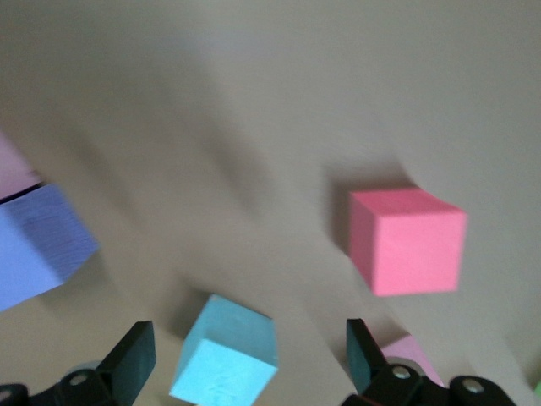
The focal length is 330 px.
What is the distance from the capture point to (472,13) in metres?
0.231

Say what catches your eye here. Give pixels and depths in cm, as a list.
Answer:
- purple block (38, 245): 20.8 cm
- light blue block (226, 359): 24.1 cm

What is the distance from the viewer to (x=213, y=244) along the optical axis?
27.5cm

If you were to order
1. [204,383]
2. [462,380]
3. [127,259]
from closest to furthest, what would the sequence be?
[462,380]
[204,383]
[127,259]

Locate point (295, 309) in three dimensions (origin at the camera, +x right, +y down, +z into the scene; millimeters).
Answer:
(21, 97, 300)

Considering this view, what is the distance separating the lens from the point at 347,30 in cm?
22.9

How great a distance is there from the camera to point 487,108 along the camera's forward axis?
0.252m

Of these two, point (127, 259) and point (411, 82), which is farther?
point (127, 259)

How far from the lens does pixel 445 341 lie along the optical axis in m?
0.321

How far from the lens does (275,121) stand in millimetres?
246

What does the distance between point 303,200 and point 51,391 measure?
20.0 cm

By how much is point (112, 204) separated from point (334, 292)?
204mm

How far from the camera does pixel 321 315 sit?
0.303 meters

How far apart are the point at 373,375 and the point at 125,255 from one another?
0.742 ft

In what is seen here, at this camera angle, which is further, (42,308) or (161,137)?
(42,308)

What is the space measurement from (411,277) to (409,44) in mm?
167

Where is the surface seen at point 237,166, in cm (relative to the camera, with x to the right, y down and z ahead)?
(-2.7, -3.0, 25.5)

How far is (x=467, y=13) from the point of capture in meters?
0.231
